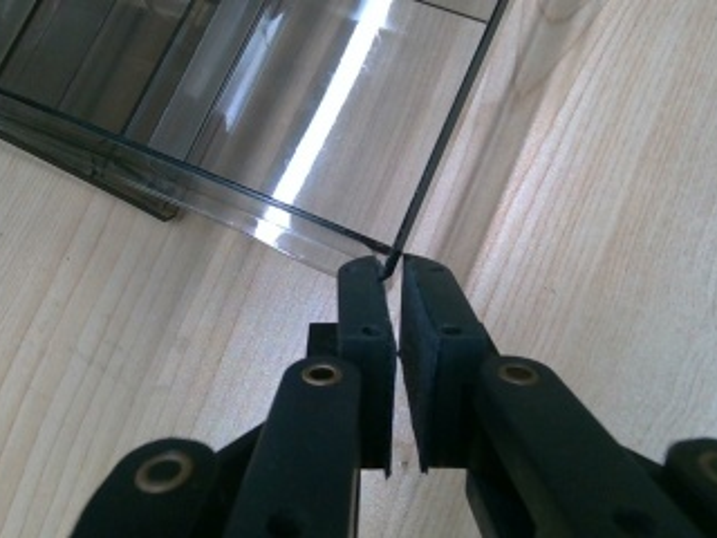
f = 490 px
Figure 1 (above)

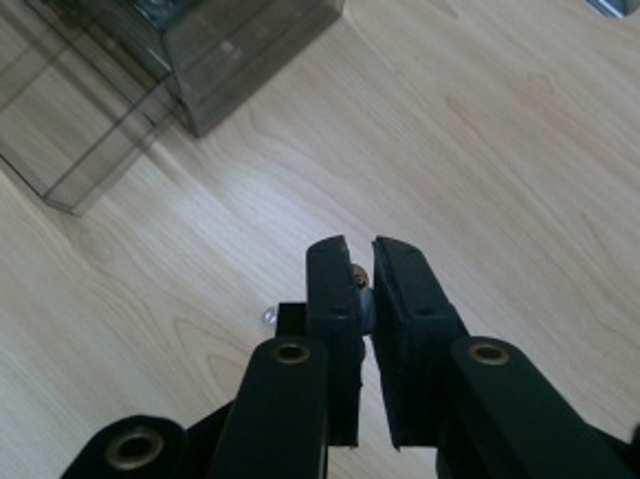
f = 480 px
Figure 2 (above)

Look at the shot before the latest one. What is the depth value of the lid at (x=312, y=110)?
Maybe 16.7 cm.
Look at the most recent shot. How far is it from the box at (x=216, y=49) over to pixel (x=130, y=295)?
Just about 14.5 cm.
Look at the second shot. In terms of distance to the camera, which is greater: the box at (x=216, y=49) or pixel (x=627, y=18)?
That's pixel (x=627, y=18).
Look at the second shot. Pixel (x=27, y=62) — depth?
Roughly 30.6 cm.
